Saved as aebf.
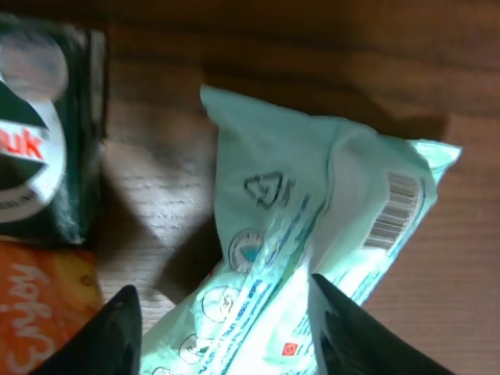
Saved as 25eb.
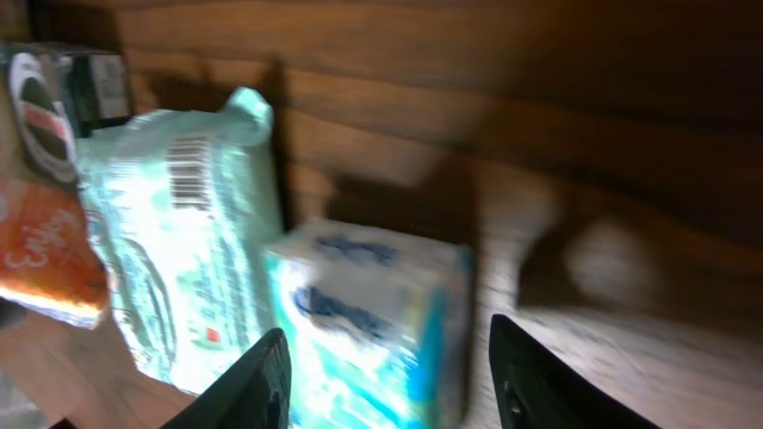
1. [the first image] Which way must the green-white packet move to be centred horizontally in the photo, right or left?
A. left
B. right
A. left
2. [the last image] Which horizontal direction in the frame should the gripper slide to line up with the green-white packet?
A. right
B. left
B. left
